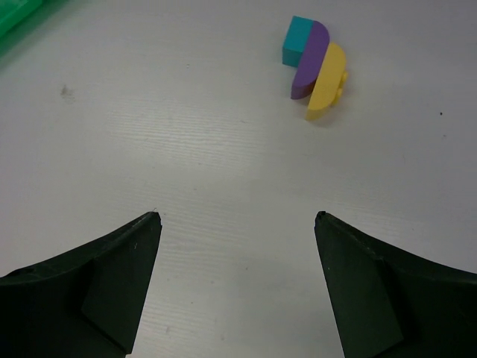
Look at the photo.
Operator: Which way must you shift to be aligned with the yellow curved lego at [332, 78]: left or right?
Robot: Right
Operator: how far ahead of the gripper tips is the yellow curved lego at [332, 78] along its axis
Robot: 14.6 cm
